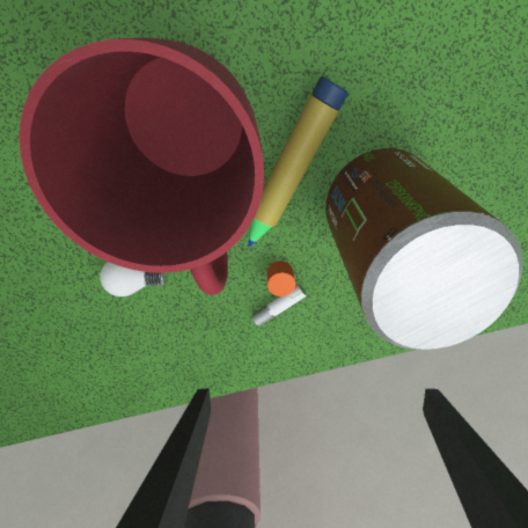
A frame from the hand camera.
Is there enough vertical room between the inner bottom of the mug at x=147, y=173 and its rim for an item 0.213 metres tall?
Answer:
no
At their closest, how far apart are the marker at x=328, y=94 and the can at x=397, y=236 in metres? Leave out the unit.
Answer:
0.020
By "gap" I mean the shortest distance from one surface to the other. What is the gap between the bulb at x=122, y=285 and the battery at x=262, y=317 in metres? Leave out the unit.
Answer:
0.068
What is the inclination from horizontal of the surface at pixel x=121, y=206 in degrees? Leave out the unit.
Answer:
88
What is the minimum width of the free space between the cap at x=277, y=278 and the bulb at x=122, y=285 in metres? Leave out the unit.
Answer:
0.070
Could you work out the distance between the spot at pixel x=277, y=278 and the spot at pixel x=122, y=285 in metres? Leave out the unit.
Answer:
0.100
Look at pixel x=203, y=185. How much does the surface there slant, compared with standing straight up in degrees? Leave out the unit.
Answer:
7
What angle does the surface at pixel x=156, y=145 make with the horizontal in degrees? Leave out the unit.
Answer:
0
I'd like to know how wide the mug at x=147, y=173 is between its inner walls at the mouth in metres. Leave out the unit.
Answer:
0.077
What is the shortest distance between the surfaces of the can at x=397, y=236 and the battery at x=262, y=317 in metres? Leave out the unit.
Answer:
0.044
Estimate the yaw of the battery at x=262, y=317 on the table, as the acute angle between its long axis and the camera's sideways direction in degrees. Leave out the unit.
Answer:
38
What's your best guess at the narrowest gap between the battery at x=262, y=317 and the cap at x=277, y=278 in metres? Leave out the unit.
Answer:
0.005
